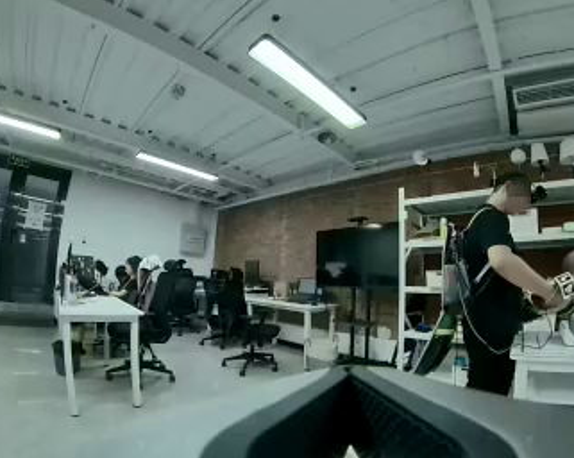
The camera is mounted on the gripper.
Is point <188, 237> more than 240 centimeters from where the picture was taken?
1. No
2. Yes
2.
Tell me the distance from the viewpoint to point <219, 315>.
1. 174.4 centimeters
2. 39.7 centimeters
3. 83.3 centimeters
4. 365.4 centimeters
4.
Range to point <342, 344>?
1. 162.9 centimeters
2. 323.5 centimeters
2.
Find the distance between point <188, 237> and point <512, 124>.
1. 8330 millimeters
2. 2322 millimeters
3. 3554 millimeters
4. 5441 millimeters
4.
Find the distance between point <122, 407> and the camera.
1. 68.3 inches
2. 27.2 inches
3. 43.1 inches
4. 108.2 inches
1.
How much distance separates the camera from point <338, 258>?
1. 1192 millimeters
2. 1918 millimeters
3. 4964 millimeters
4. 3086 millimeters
4.
